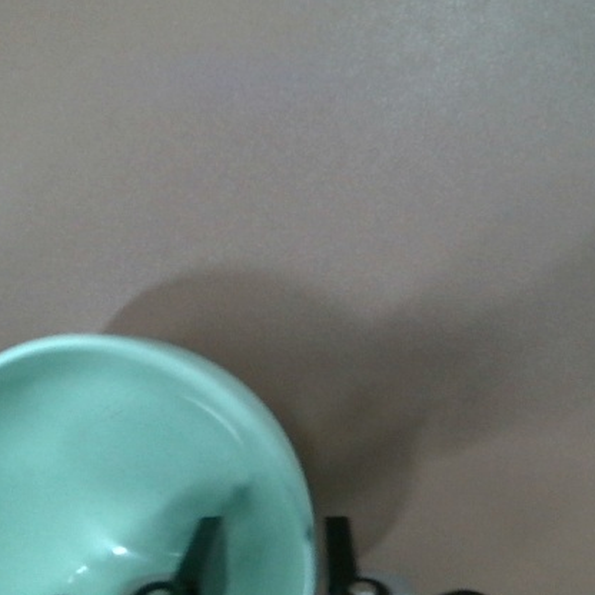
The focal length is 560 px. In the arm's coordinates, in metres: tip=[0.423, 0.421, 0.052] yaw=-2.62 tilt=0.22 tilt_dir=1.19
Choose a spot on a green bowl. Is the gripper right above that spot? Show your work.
Green bowl: at (76, 458)
Spot straight below the gripper: (288, 507)
Error right in the image ≈ -0.075 m
Error up in the image ≈ 0.013 m
Image right, in the arm's axes = (cos(yaw), sin(yaw)) = (cos(-2.62), sin(-2.62)) = (-0.867, -0.498)
Image up, in the arm's axes = (-sin(yaw), cos(yaw)) = (0.498, -0.867)
Move = error right × image right + error up × image up = -0.075 × (-0.867, -0.498) + 0.013 × (0.498, -0.867) = (0.071, 0.026) m
New position = tip + move = (0.423, 0.421) + (0.071, 0.026) = (0.494, 0.447) m
Length of the move = √(0.071² + 0.026²) = 0.076 m
Lined up (within 0.02 m)? 0.076 ≥ 0.02, so no
